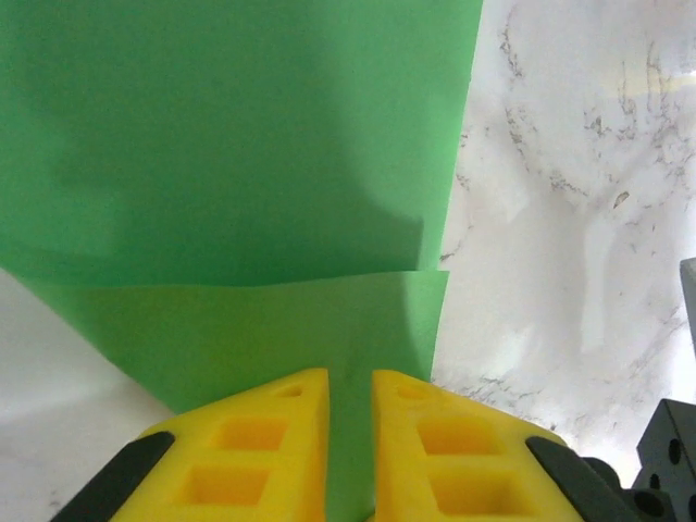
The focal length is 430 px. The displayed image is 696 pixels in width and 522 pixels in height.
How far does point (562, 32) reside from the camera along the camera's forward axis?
13.6 centimetres

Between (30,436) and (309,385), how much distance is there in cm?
4.6

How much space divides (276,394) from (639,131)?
196mm

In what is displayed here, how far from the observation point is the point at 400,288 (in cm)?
10.5

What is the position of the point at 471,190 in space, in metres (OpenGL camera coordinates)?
(0.036, 0.020, -0.123)

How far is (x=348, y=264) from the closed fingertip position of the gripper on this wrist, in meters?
0.029

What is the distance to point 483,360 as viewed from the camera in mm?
144

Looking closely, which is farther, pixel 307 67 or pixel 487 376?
pixel 487 376

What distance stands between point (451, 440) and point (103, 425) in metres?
0.061

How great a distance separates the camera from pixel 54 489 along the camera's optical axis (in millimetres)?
72

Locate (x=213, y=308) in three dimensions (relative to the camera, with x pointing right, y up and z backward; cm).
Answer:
(-2.4, -0.9, -7.8)

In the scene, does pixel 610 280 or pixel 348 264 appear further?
pixel 610 280

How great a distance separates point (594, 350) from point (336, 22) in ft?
0.622

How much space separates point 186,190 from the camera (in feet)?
0.247

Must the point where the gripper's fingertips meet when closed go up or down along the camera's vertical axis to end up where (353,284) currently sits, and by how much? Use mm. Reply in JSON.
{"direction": "up", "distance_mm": 24}

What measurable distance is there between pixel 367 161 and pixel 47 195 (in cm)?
6.2

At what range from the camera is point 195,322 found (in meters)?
0.076

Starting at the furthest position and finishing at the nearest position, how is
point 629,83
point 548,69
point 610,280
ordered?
point 610,280
point 629,83
point 548,69

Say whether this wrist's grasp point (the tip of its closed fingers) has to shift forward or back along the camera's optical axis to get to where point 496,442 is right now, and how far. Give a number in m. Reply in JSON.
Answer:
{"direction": "back", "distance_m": 0.033}

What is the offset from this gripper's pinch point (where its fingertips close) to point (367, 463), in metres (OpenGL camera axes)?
(0.004, -0.024, -0.017)

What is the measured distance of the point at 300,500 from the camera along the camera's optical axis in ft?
0.183

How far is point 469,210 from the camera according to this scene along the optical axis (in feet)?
0.408

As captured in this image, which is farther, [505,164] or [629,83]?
[629,83]

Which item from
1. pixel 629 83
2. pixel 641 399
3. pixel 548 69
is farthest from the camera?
pixel 641 399

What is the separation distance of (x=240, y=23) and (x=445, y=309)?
90 mm

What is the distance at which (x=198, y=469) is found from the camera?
0.186 ft

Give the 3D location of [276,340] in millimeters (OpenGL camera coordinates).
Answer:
(-14, -17, -87)
